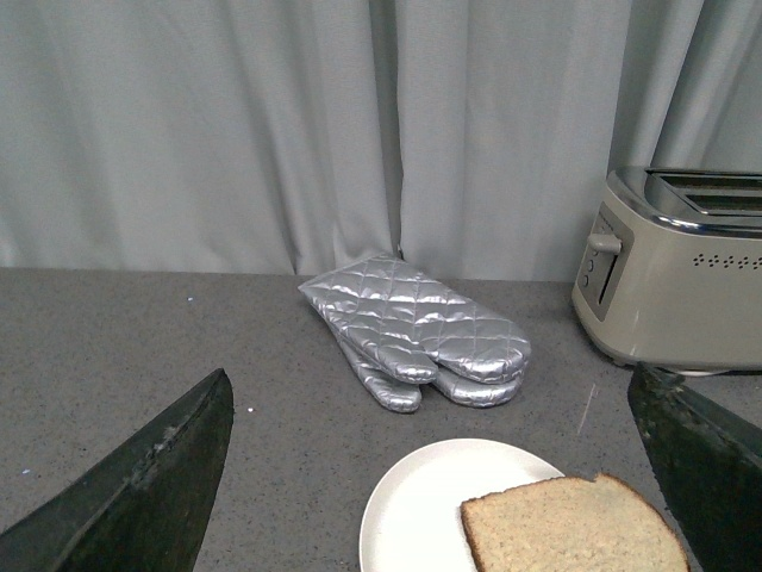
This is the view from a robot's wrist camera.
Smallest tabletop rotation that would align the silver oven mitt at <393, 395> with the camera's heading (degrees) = 49
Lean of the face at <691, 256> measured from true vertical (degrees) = 4
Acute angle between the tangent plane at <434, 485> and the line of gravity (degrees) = 79
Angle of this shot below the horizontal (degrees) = 32
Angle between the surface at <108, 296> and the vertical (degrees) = 90
